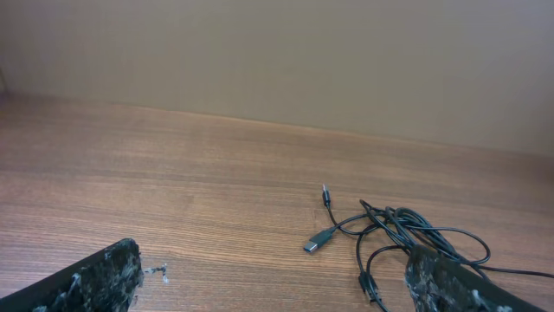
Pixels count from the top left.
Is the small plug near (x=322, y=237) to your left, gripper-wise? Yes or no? no
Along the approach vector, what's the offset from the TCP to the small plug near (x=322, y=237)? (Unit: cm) about 18.6 cm
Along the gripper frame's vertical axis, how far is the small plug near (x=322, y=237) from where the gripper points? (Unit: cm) down by 16.0 cm
